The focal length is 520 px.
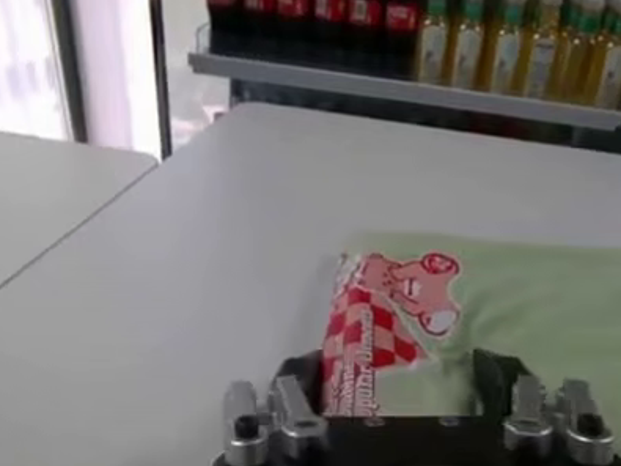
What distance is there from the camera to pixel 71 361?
0.761 feet

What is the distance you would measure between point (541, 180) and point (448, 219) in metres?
0.14

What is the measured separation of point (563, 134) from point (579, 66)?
258 millimetres

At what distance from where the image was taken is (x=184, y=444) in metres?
0.20

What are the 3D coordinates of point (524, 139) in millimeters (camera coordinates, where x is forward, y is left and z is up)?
(1224, -524, 229)

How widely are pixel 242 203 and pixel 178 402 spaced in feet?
0.59

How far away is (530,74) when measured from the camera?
1.00 m

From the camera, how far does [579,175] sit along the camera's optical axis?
0.46 meters

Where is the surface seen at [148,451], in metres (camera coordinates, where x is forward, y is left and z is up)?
(0.195, 0.059, -0.080)

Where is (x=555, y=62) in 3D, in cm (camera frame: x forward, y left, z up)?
(98.8, -48.8, 34.0)

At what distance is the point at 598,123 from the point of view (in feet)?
3.25

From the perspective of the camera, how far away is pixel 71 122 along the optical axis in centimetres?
197.6

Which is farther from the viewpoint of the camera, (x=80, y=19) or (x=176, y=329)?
(x=80, y=19)

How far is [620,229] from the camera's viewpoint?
0.37 meters

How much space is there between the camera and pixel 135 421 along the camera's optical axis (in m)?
0.21

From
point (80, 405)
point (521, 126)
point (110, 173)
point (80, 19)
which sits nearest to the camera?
point (80, 405)

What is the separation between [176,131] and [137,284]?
1.64 meters

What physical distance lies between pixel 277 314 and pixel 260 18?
0.92 metres

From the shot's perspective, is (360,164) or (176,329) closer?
(176,329)

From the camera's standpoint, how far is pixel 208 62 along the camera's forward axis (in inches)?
43.44

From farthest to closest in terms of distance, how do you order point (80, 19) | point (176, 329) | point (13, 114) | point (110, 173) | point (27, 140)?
point (13, 114) > point (80, 19) > point (27, 140) > point (110, 173) > point (176, 329)

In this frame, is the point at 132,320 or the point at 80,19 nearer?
the point at 132,320

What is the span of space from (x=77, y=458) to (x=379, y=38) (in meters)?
0.99
